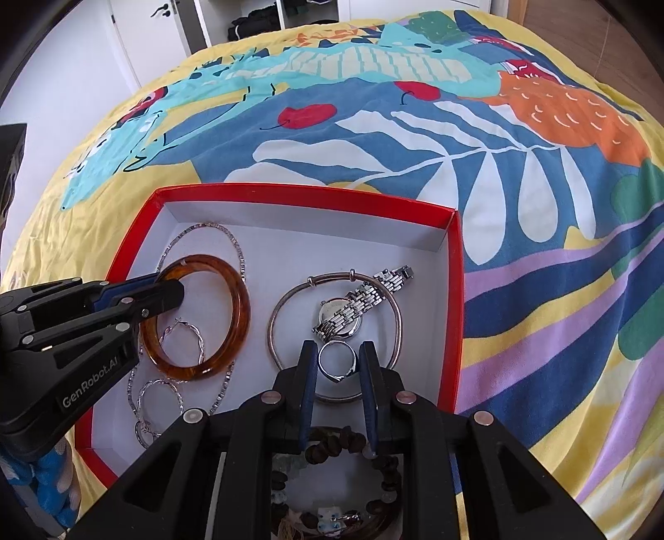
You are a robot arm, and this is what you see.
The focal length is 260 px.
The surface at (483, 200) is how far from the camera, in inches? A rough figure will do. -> 6 inches
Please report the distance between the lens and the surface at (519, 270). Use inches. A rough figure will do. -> 5 inches
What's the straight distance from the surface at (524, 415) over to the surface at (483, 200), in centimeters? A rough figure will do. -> 14 centimeters
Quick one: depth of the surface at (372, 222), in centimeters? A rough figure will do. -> 14 centimeters
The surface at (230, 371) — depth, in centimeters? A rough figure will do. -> 13 centimeters
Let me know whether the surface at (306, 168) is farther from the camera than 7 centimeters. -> yes
